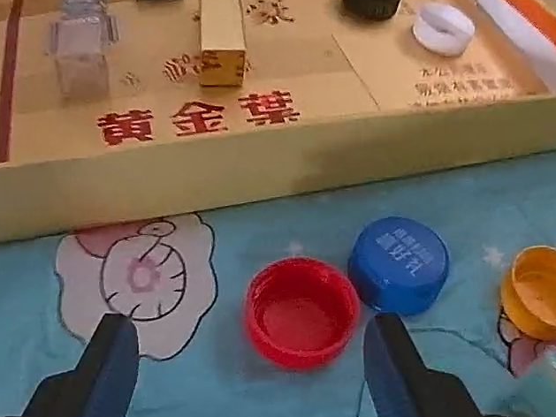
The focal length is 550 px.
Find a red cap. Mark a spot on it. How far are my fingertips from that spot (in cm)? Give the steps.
Where the fingertips would meet: at (253, 327), depth ≈ 13.1 cm
Red cap: at (302, 303), depth ≈ 15.2 cm
Forward = object depth - fingertip depth = 15.2 - 13.1 = 2.1 cm
Right of the fingertips ≈ 1.4 cm
Down from the fingertips ≈ -0.1 cm
Distance = sqrt(forward^2 + right^2 + down^2) = sqrt(2.1^2 + 1.4^2 + (-0.1)^2) = 2.5 cm
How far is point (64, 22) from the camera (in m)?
0.21
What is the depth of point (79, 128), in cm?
19.6
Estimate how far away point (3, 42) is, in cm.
23.1
